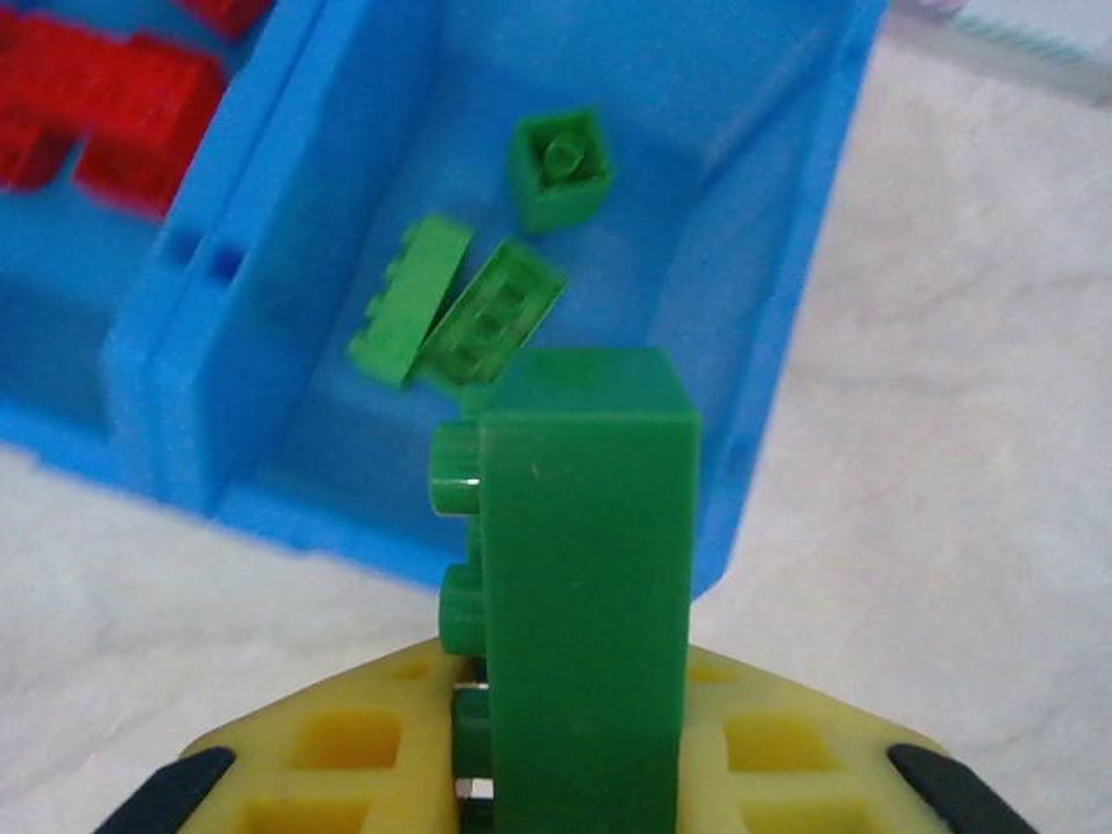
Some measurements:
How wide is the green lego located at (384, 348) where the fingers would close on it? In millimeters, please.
19 mm

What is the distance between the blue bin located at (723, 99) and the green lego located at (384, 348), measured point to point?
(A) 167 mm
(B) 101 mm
A

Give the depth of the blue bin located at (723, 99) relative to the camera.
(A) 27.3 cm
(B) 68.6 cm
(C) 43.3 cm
A

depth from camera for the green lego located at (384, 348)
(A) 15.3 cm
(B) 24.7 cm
B

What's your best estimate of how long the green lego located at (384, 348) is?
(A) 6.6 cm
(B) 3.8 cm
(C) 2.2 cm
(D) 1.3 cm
A

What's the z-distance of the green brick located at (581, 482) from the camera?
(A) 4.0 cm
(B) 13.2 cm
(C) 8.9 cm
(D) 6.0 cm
D

